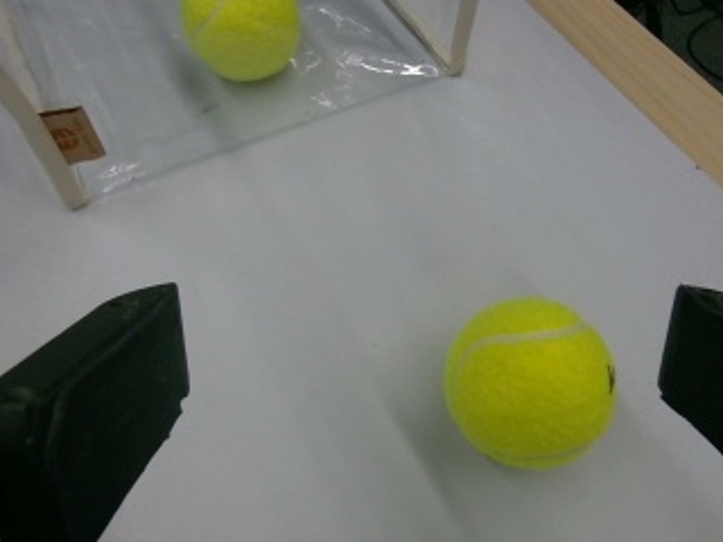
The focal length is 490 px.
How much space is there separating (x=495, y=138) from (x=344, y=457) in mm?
204

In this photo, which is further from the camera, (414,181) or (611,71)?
(611,71)

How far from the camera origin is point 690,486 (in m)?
0.211

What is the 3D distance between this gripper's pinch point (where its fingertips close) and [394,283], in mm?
139

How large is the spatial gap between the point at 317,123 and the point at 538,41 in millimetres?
175

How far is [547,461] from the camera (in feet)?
0.579

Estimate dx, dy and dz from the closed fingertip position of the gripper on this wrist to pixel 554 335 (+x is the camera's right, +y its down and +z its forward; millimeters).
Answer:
(56, 17, 61)

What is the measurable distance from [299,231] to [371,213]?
40mm

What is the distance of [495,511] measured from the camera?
204 millimetres

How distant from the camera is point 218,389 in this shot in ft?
0.732

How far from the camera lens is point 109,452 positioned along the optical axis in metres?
0.066

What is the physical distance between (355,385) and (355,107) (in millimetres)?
173

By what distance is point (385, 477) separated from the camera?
0.208m

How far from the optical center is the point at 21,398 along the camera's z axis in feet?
0.180

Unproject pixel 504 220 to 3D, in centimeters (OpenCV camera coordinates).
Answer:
(8.0, -2.8, 27.1)

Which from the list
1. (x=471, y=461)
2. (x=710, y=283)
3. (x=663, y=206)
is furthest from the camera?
(x=663, y=206)

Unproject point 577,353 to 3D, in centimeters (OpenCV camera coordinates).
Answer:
(7.6, 2.9, 17.0)

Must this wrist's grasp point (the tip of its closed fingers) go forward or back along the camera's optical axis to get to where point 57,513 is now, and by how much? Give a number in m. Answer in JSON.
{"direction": "back", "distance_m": 0.055}

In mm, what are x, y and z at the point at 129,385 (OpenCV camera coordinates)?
(-33, 16, 71)

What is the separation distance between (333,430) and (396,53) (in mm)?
248

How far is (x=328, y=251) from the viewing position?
257 millimetres

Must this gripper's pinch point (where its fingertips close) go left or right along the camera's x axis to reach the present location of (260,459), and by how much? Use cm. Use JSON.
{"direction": "left", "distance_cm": 5.6}

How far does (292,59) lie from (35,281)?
199 millimetres

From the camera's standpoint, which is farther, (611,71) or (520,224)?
(611,71)

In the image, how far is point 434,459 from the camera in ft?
0.697

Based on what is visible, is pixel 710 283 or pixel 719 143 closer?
pixel 710 283

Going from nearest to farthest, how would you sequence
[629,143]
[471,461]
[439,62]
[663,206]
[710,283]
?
[471,461] → [710,283] → [663,206] → [629,143] → [439,62]
